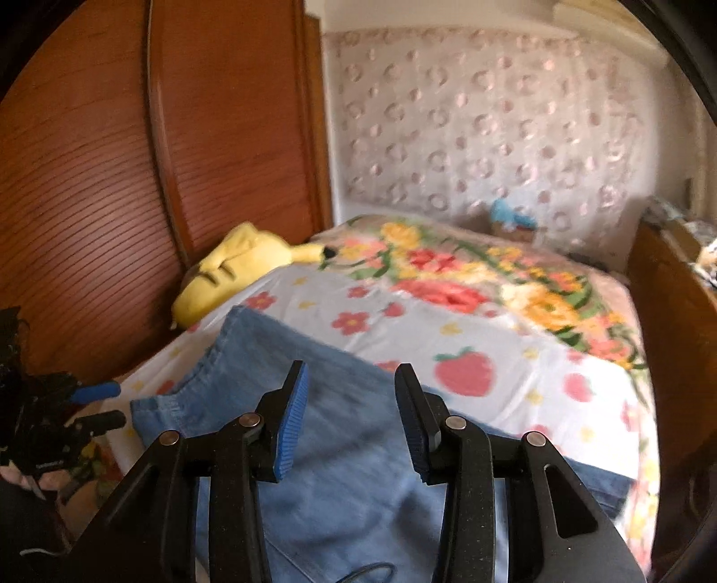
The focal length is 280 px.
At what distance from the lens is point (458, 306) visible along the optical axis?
33.02 inches

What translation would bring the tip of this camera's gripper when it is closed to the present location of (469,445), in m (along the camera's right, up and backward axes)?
(0.031, -0.004, 0.066)

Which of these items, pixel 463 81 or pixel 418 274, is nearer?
pixel 418 274

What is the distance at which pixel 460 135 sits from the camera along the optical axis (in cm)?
153.8

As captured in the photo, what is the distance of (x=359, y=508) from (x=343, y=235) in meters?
1.146

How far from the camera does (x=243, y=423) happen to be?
0.075 meters

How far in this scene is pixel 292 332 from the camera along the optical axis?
299 millimetres

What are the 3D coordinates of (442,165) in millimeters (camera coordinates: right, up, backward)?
(645, 932, -1730)

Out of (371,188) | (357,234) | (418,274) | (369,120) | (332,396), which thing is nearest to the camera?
(332,396)

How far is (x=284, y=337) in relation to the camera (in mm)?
296

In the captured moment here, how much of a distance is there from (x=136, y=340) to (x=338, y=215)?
2.011 m

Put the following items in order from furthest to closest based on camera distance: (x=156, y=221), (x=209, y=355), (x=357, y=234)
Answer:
(x=357, y=234), (x=156, y=221), (x=209, y=355)

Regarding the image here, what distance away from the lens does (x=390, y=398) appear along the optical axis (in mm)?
245

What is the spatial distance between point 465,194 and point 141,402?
205.1 centimetres

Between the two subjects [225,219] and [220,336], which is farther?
[225,219]

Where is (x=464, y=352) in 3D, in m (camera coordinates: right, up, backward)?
(0.151, -0.074, -0.339)

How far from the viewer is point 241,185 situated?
0.900 m

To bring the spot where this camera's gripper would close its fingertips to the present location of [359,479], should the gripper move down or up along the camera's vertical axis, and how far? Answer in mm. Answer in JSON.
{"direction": "down", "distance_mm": 111}

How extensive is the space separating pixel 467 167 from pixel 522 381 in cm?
179.0

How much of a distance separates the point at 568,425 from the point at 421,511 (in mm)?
205

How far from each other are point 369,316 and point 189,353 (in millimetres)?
284

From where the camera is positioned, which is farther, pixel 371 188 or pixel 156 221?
pixel 371 188

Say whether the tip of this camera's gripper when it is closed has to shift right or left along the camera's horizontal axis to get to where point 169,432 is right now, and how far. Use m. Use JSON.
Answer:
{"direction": "left", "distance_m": 0.057}

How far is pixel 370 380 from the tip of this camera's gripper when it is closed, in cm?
13.3

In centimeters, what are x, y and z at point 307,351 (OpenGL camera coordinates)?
(-4.6, -5.6, -28.1)

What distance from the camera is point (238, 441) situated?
2.61 inches

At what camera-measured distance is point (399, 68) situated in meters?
1.429
